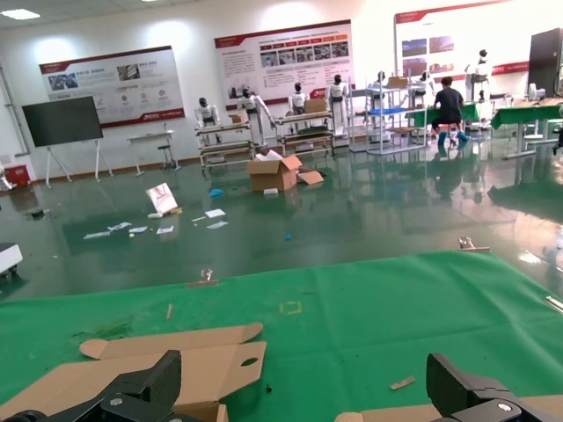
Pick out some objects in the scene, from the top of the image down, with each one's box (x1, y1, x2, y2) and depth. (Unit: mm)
wall poster board: [395, 0, 543, 80]; 6406 mm
wall poster board: [215, 20, 354, 108]; 6800 mm
wall poster board: [40, 46, 185, 127]; 6512 mm
white humanoid robot: [411, 71, 435, 108]; 6238 mm
white humanoid robot: [325, 75, 348, 136]; 6800 mm
white humanoid robot: [288, 83, 311, 133]; 6813 mm
metal rack: [365, 84, 428, 156]; 6198 mm
white humanoid robot: [238, 88, 274, 145]; 6812 mm
black flat-screen display: [23, 97, 103, 147]; 6343 mm
white humanoid robot: [196, 98, 222, 146]; 6845 mm
metal rack: [274, 111, 335, 156]; 6596 mm
metal rack: [196, 122, 255, 174]; 6364 mm
flattened cardboard box: [247, 156, 302, 192]; 4207 mm
red box: [4, 165, 31, 188]; 6414 mm
open cardboard box: [0, 323, 266, 422]; 484 mm

